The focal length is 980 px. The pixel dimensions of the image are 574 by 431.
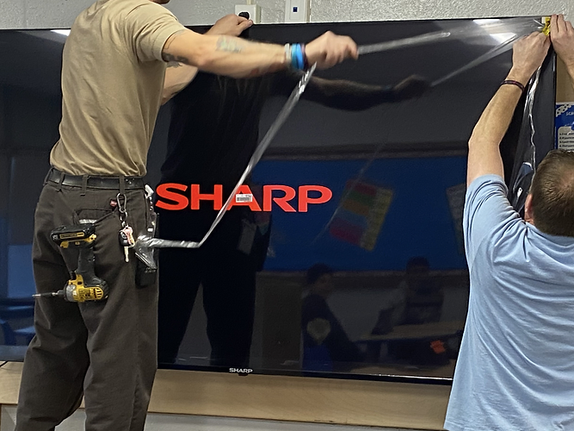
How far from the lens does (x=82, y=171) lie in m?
2.37

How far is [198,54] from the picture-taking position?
2.12m

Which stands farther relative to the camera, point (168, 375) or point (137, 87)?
point (168, 375)

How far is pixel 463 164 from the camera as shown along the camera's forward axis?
276cm

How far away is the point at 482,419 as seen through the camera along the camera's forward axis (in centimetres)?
224

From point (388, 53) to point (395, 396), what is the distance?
39.5 inches

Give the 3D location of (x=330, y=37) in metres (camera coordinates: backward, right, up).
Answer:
(-2.17, 0.09, 0.39)

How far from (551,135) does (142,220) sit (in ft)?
3.73

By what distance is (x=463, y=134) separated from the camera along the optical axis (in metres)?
2.76

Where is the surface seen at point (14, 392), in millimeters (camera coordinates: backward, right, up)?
(-3184, -888, -576)

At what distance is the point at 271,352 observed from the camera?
9.46 ft

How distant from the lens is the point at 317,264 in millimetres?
2854

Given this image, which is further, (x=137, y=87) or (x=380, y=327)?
(x=380, y=327)

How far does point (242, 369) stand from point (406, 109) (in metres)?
0.90

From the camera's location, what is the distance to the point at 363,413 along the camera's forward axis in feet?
9.55

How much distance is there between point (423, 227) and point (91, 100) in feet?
3.32

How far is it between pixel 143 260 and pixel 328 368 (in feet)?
2.47

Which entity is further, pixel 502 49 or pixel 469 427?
pixel 502 49

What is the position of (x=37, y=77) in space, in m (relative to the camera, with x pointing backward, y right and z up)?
(-3.06, -0.78, 0.43)

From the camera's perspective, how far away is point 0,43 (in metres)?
3.09

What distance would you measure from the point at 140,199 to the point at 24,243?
809mm
